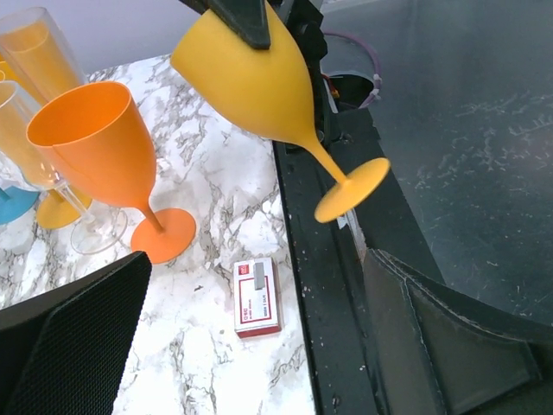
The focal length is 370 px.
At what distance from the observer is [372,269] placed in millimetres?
137

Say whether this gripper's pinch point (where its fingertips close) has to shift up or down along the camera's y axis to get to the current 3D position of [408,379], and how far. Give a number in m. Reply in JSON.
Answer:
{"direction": "down", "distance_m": 0.027}

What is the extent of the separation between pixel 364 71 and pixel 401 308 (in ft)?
1.654

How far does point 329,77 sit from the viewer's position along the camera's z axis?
1.818ft

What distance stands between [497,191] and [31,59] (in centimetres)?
45.5

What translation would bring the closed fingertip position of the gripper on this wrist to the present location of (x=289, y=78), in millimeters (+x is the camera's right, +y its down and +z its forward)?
(18, -110, 110)

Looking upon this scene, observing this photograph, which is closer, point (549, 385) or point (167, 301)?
point (549, 385)

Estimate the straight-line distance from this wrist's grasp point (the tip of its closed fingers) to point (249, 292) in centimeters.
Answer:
19.1

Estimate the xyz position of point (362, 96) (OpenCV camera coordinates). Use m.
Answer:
(0.117, -0.151, 0.512)

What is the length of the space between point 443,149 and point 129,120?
32.9cm

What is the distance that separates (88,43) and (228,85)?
606mm

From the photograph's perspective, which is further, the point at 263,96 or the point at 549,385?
the point at 263,96

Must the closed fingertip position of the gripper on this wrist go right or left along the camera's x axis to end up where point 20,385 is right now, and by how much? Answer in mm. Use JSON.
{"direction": "left", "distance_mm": 42}

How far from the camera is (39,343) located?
3.05 inches

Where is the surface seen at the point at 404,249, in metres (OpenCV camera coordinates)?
(0.118, 0.039, 0.345)

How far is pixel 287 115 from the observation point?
269 mm

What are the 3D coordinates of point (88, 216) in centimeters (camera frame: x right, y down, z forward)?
(-21.9, 1.1, 43.2)

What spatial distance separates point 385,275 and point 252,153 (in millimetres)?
369

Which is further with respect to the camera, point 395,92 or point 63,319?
point 395,92

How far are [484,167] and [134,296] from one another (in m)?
0.382

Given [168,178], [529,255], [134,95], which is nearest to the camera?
[529,255]

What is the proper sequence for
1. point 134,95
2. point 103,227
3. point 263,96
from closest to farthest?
point 263,96 < point 103,227 < point 134,95

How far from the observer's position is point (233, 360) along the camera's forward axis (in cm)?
30.9

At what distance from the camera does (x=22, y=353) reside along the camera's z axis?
0.237 feet

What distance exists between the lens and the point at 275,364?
30.2cm

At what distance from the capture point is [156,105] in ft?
1.939

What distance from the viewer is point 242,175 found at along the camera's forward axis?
1.481 ft
